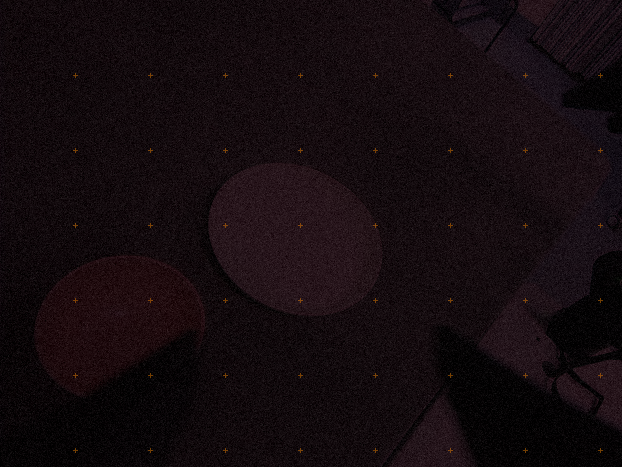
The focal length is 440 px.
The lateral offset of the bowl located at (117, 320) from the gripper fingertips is 7.1 inches to the left.
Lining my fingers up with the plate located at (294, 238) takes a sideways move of 1.1 inches to the left.
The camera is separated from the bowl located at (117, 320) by 15.6 inches.
